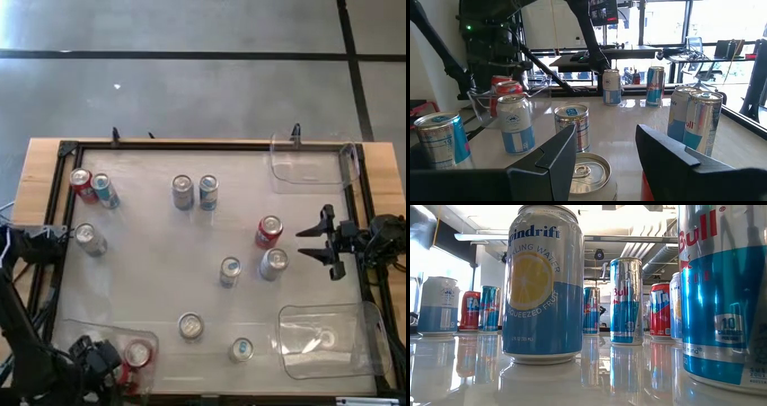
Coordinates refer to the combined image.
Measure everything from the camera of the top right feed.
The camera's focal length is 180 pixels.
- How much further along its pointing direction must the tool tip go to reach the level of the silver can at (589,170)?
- 1.4 in
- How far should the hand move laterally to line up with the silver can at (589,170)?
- 0.5 in to the left
